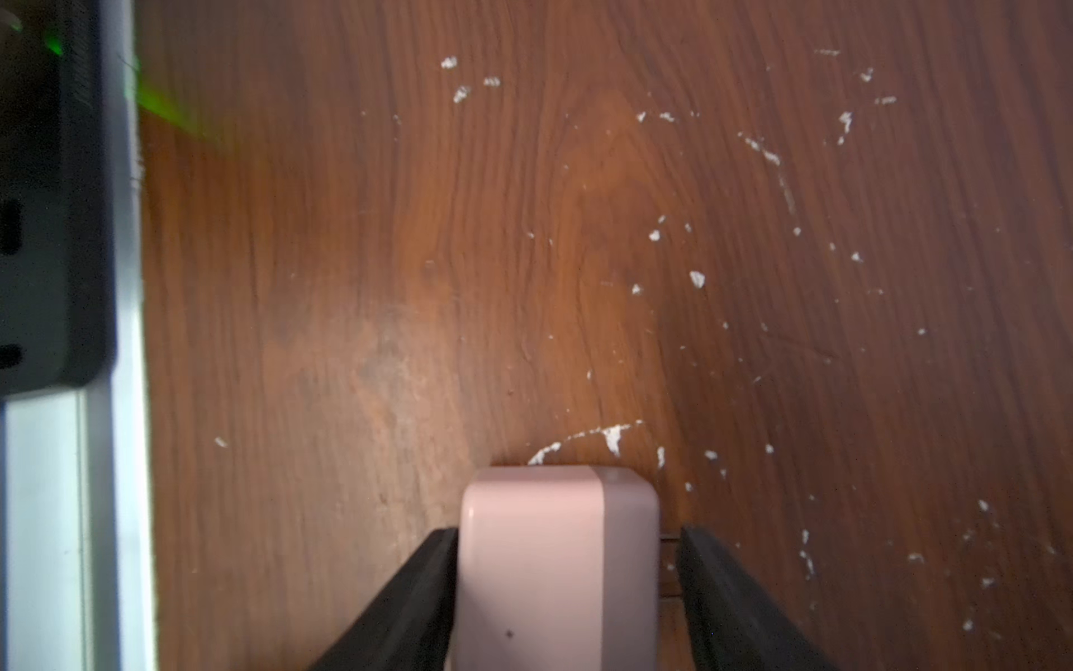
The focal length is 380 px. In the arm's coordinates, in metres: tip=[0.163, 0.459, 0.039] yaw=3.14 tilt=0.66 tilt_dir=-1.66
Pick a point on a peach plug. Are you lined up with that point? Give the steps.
Peach plug: pixel (556, 557)
Going straight down, the gripper lands at: (567, 555)
Error right in the image ≈ -0.005 m
Error up in the image ≈ 0.007 m
Image right, in the arm's axes = (cos(yaw), sin(yaw)) = (cos(3.14), sin(3.14)) = (-1.000, 0.002)
Image up, in the arm's axes = (-sin(yaw), cos(yaw)) = (-0.002, -1.000)
Move = error right × image right + error up × image up = -0.005 × (-1.000, 0.002) + 0.007 × (-0.002, -1.000) = (0.005, -0.007) m
Target = tip + move = (0.163, 0.459) + (0.005, -0.007) = (0.168, 0.452) m
Length of the move = √(0.005² + (-0.007)²) = 0.009 m
Lined up (within 0.02 m)? 0.009 < 0.02, so yes
